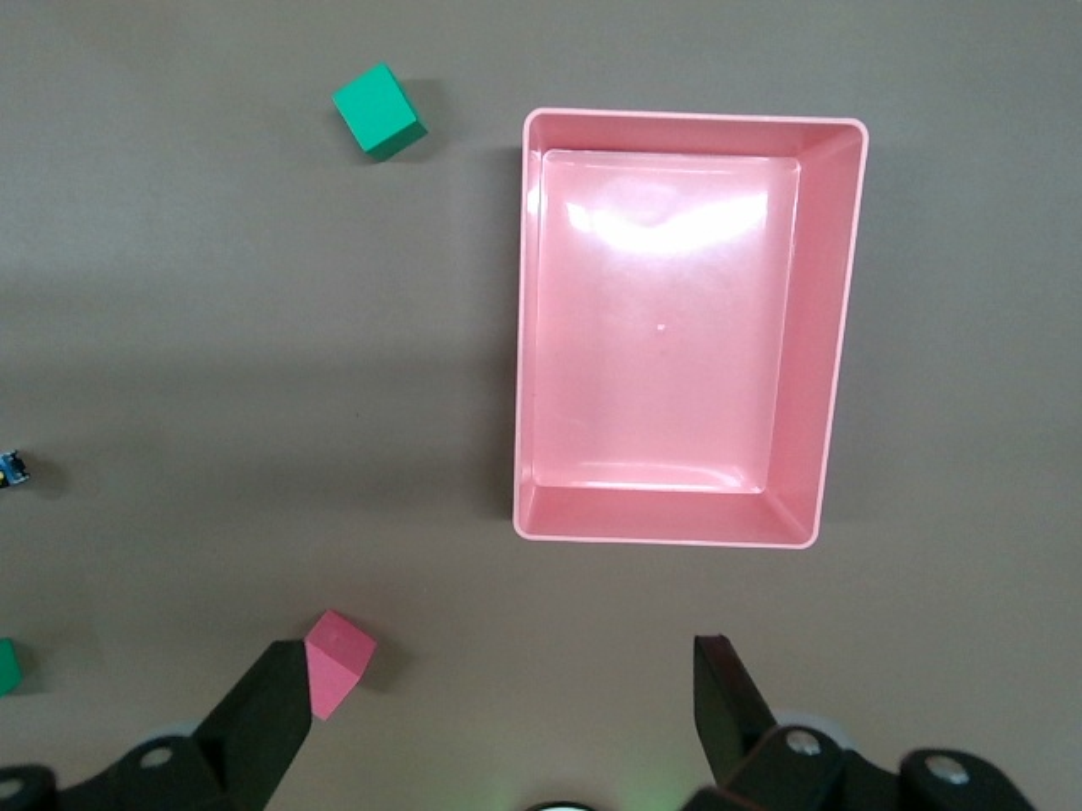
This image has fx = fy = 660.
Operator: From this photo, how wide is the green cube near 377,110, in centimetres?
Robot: 4.9 cm.
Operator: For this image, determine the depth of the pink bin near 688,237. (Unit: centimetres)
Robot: 56.2 cm.
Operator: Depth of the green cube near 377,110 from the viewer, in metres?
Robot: 0.499 m.
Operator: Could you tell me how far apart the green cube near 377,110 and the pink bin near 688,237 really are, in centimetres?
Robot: 27.2 cm.
